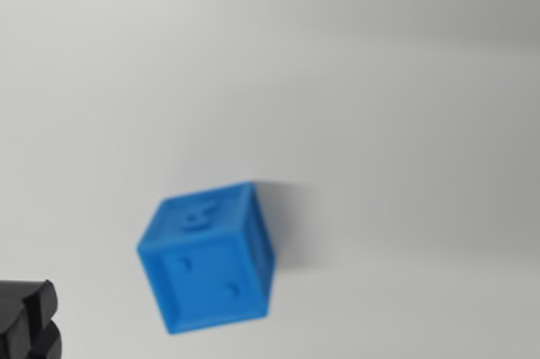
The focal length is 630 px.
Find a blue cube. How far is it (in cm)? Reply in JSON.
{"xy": [205, 251], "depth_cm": 31.4}
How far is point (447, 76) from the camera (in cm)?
33.2
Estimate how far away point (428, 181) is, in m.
0.353
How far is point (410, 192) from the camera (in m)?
0.355
